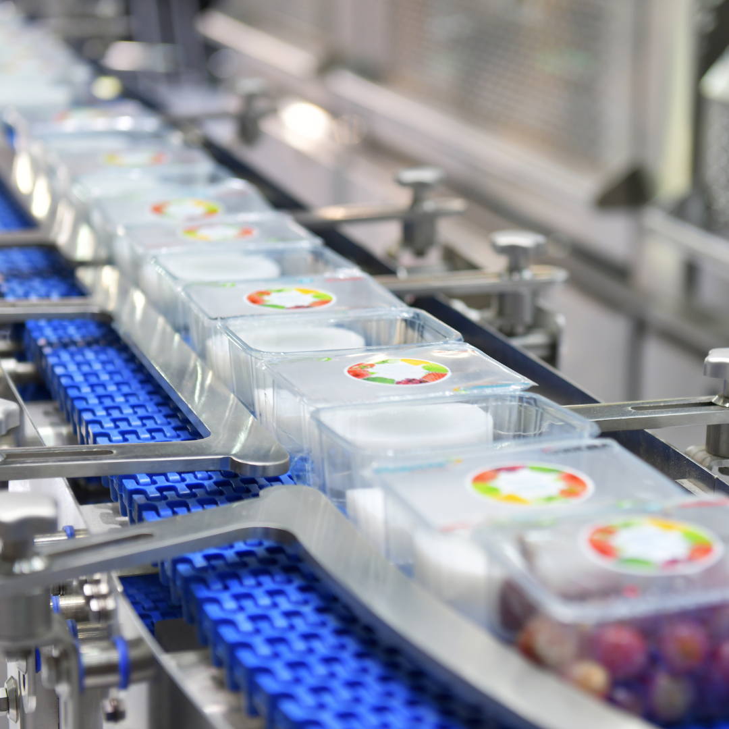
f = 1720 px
**Not the pixel distance, the real one: how far is the metal clamp near column 408, row 216 from the sealed food package near column 488, row 501 in inches? Digits only.**
23.0

**Guess the length of the metal bolt near column 420, row 201. (in inches) Digits only.**
2.7

**Work out how long the white circular product near column 415, row 426 is. (in inches) Digits only.**
3.0

**How far is the metal clamp near column 408, row 216 from me, looking through this camera in inches? Digits only.**
50.8

**Tell me the distance from the viewpoint to the metal rod near column 471, row 282. (in inches) Digits only.**
43.1

